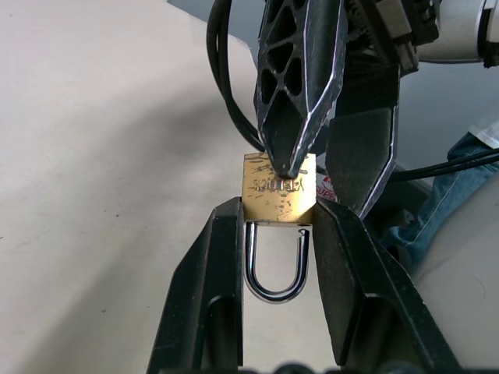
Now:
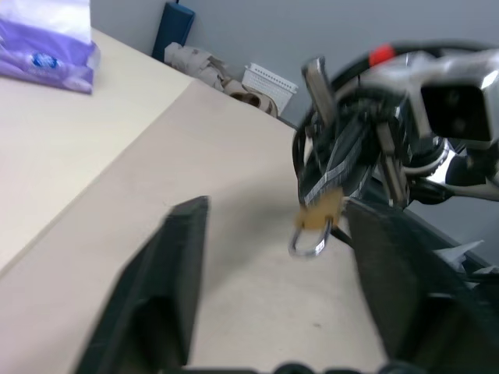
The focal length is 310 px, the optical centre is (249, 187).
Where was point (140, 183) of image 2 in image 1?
out of view
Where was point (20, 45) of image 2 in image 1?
out of view
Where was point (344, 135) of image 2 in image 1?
moved
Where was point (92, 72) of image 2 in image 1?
out of view
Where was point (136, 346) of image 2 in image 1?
on the gripper
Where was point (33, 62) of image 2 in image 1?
out of view
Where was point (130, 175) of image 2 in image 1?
out of view
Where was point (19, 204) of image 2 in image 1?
out of view
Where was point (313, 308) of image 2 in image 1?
hidden
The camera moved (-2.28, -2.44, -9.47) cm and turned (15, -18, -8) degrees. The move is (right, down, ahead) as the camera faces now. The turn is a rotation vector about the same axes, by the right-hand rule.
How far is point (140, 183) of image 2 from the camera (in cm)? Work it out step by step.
Same point in image 1: out of view, so can't triangulate
Depth by eye ≈ 34.8 cm
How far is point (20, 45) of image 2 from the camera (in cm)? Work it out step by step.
Same point in image 1: out of view, so can't triangulate
Depth by eye ≈ 39.8 cm
